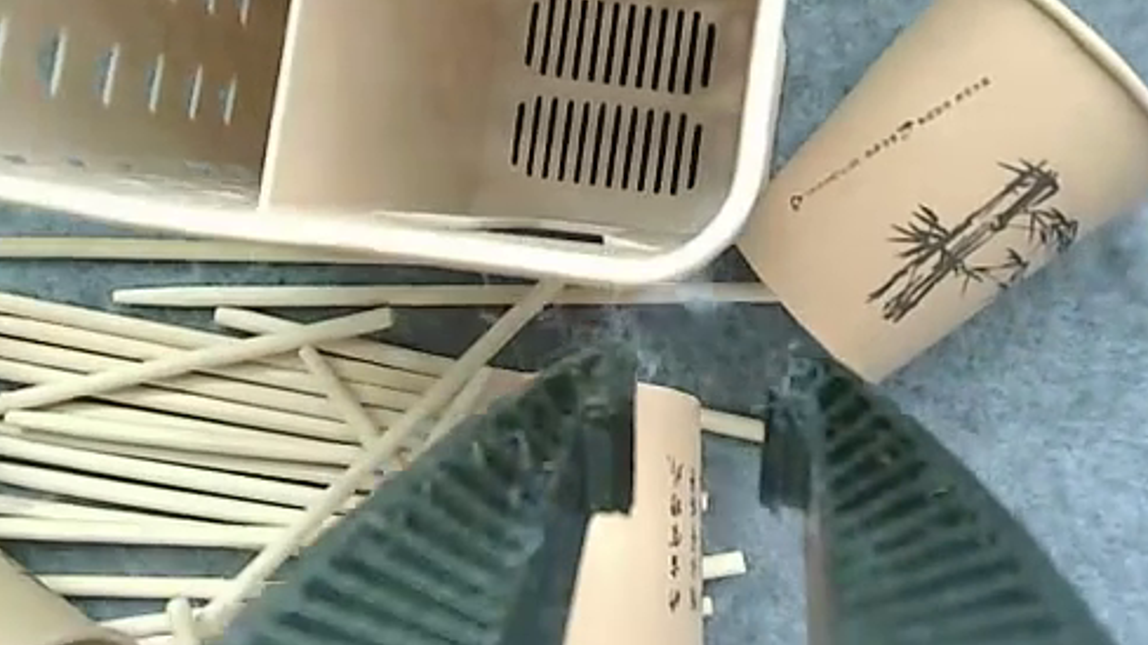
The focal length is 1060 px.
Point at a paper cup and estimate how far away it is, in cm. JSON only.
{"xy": [996, 135], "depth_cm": 22.8}
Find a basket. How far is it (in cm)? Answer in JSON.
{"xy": [389, 64], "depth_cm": 22.1}
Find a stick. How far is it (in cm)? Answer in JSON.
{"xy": [375, 321], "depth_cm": 29.6}
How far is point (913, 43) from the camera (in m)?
0.246
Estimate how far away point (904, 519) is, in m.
0.097
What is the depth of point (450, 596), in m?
0.087
